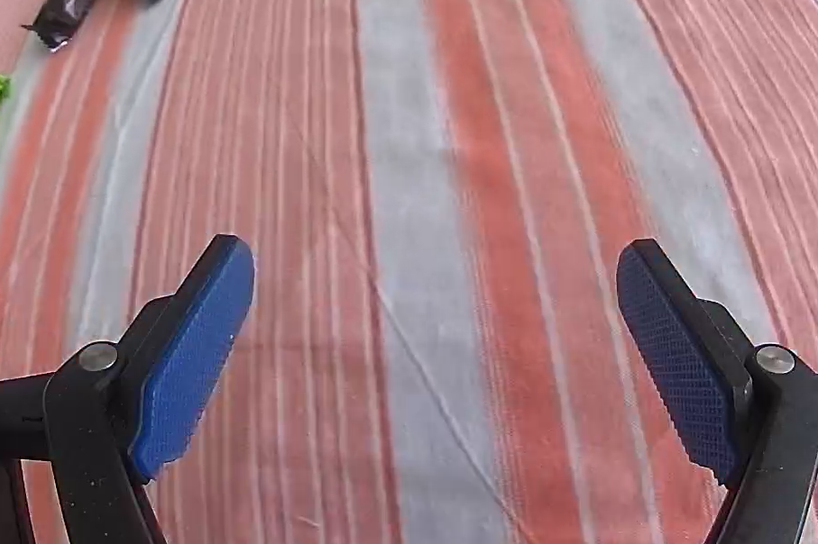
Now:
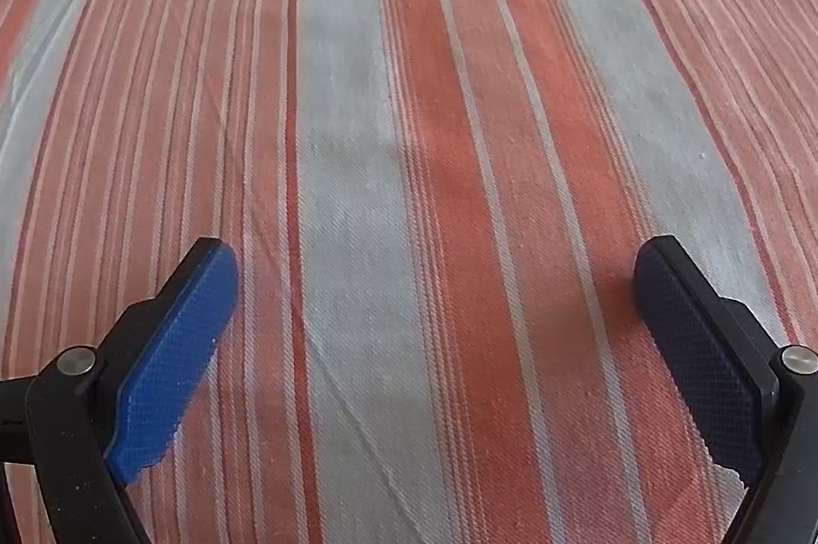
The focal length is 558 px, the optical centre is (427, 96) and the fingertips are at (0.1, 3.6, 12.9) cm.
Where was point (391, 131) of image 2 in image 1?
[441, 140]
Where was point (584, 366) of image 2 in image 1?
[594, 319]
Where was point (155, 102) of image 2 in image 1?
[246, 125]
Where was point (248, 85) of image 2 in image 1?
[324, 108]
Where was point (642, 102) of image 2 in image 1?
[643, 108]
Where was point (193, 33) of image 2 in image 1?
[273, 66]
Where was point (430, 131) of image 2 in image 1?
[472, 139]
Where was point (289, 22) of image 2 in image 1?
[353, 53]
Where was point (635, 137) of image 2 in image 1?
[637, 137]
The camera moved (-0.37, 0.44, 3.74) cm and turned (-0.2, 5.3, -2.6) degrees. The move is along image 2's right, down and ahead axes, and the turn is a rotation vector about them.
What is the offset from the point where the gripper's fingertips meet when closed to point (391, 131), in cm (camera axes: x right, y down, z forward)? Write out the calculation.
In image 1: (441, 140)
Lens distortion: small
Corrected for the turn = (441, 140) rotated by (0.2, -5.3, 2.6) degrees = (387, 138)
Disparity in y = 138 − 131 = 7 px, too small to triangulate
Depth ≈ 14.1 cm
Right of the camera = (x − centre x) × depth / focal length = (391 − 427) × 14.1 / 558 = -0.9 cm
Down from the camera = (y − centre y) × depth / focal length = (131 − 96) × 14.1 / 558 = 0.9 cm
Offset = (right, down, depth) − fingertips = (-0.9, 0.9, 14.1) − (0.1, 3.6, 12.9) = (-1.0, -2.7, 1.2) cm
Is that point where the fingertips would close? no
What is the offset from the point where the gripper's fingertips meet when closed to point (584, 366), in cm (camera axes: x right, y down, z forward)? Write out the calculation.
In image 1: (594, 319)
Lens distortion: significant, but it mostly cancels in the depth
Corrected for the turn = (594, 319) rotated by (0.2, -5.3, 2.6) degrees = (529, 318)
Disparity in x = 529 − 584 = -55 px
Pixels from centre = 529 − 427 = 102 px
Depth = (focal length × move right − pixels from centre × move ahead) / disparity = (558 × (-0.37) − 102 × 3.74) / (-55) = (-206.46 − 381.48) / (-55) = -587.94 / (-55) = 10.7 cm
Right of the camera ≈ 3.4 cm
Down from the camera ≈ 5.9 cm
Offset = (right, down, depth) − fingertips = (3.4, 5.9, 10.7) − (0.1, 3.6, 12.9) = (3.3, 2.3, -2.2) cm
Is that point where the fingertips would close? maybe
